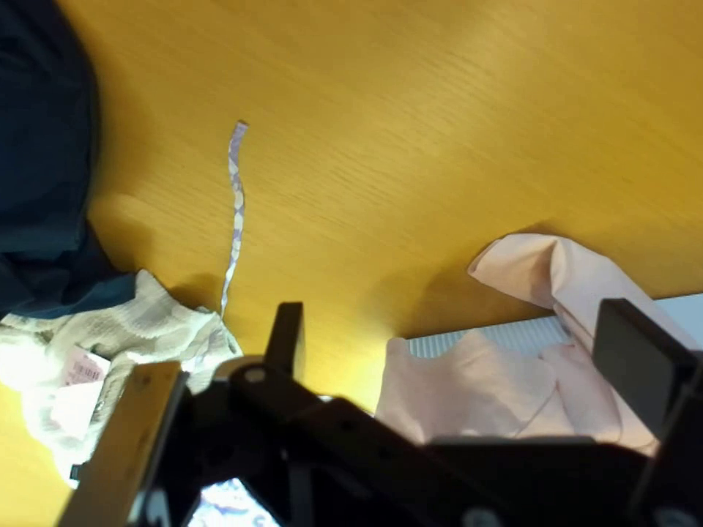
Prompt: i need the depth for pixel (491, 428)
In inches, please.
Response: Roughly 14.8 in.

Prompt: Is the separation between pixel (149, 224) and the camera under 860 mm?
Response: Yes

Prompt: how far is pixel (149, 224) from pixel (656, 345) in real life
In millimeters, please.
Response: Roughly 452 mm.

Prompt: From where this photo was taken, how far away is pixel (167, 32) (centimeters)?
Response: About 42.3 cm from the camera.

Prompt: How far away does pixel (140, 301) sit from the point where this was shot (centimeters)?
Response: Around 50.4 cm.

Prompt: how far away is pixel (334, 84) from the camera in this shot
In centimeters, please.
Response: Depth: 43.3 cm.

